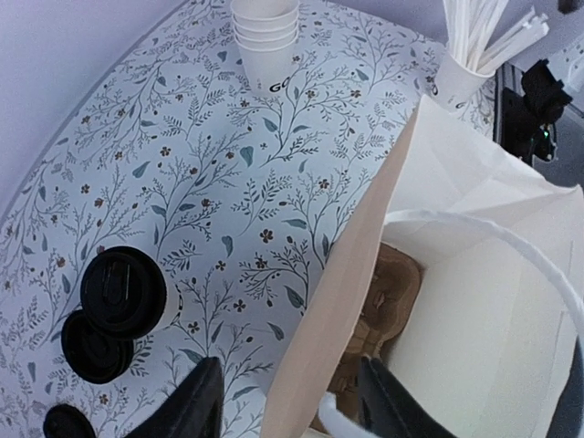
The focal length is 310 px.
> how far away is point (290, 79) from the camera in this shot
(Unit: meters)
0.484 m.
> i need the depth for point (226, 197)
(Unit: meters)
0.406 m.
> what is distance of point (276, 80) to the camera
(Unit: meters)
0.431 m.
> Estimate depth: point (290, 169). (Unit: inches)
16.6 in.
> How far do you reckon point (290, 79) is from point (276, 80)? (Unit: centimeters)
6.3 cm.
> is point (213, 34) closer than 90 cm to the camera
Yes.
